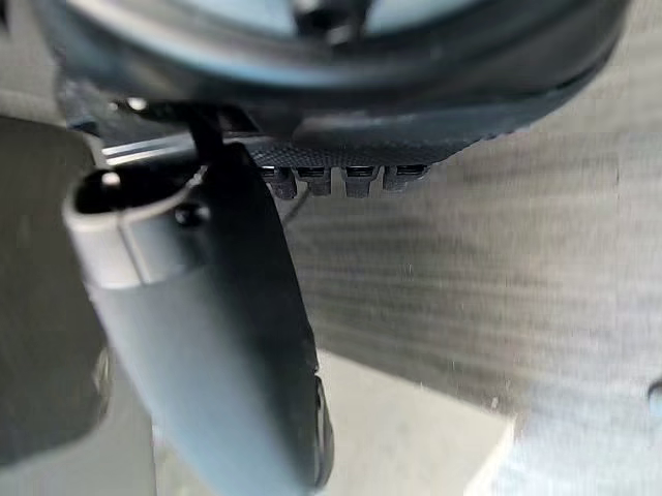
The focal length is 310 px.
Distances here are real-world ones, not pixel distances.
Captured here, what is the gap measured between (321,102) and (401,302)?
764mm

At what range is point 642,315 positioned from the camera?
47.3cm

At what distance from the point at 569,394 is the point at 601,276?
21.6 centimetres

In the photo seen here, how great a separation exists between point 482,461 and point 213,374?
0.598m

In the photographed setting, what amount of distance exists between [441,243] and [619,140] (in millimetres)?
338

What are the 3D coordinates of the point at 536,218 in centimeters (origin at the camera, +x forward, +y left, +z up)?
(56.8, -36.7, 6.4)

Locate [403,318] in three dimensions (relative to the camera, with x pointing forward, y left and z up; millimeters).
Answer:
(777, -172, -162)

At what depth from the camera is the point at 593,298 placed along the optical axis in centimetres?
51.6

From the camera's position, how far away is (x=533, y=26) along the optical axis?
0.042 metres

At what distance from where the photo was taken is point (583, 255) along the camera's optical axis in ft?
1.713

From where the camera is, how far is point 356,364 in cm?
85.5

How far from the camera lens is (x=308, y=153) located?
71 mm

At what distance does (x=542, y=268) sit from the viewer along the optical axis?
56.5 centimetres

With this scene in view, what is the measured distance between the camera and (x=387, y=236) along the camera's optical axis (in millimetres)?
799

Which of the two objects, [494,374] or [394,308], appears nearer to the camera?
[494,374]

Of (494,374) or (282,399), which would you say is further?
(494,374)

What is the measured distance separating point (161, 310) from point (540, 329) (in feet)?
2.215

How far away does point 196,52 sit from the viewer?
4.1cm

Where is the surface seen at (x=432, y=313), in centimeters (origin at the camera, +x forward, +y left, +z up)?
(72.4, -22.7, -13.9)

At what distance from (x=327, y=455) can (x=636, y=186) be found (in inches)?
24.51

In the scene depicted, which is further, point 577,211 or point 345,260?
point 345,260

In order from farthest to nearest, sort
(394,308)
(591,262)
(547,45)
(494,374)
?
(394,308) > (494,374) > (591,262) > (547,45)

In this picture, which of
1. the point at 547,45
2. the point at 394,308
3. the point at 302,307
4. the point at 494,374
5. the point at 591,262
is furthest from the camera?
the point at 394,308
